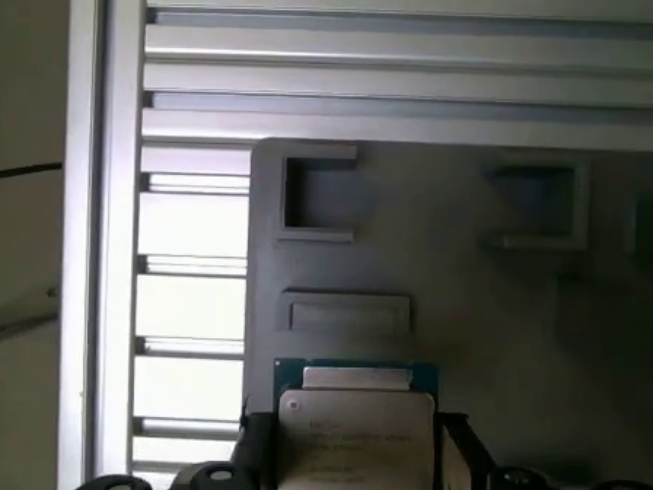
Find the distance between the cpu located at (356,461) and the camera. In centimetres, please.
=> 15.4
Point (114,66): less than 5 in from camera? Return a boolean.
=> False
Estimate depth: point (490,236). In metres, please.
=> 0.270
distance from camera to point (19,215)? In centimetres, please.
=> 108.6
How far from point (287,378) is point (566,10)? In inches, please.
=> 8.9
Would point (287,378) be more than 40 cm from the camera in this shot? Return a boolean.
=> False
